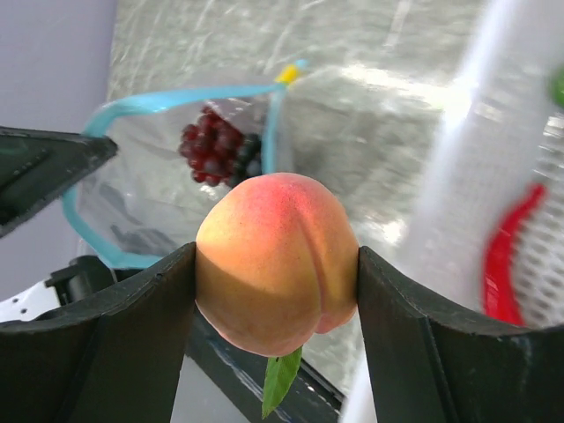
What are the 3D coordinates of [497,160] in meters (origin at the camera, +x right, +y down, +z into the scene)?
(0.131, -0.031, 0.216)

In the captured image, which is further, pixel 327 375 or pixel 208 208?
pixel 208 208

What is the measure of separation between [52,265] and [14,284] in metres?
0.072

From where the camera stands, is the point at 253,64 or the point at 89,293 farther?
the point at 89,293

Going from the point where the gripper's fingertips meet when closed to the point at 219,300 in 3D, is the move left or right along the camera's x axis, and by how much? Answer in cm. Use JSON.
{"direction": "left", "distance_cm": 2.0}

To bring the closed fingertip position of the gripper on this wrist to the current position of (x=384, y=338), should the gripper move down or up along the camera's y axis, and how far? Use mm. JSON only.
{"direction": "down", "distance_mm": 18}

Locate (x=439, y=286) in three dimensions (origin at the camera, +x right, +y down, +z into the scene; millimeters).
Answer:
(98, 50, 225)

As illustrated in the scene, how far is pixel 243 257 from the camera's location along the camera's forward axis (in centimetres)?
12.2

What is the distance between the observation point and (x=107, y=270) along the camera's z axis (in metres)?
0.478

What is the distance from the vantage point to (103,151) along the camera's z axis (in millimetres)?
228

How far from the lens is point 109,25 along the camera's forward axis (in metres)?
0.610

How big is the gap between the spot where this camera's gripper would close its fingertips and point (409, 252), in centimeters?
9.8

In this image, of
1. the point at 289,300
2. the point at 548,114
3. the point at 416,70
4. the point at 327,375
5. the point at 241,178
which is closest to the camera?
the point at 289,300

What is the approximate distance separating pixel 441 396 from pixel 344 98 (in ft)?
1.029

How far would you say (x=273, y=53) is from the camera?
38.7 centimetres

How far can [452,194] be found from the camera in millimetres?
195

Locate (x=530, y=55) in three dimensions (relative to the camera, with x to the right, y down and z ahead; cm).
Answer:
(13.6, -8.7, 19.2)

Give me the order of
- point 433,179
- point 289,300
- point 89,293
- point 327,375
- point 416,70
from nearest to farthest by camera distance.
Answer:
point 289,300 < point 433,179 < point 416,70 < point 327,375 < point 89,293

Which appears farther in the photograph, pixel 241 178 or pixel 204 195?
pixel 204 195

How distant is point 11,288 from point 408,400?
0.871 m

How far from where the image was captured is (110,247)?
0.259 meters

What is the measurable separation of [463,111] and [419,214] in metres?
0.061

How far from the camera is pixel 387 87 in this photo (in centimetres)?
31.3

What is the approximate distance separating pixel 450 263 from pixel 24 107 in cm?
68.2

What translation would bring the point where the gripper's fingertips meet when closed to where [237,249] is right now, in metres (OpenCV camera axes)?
(-0.013, -0.004, -0.026)

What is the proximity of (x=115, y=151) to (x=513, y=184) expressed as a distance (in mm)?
278

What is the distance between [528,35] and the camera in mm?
182
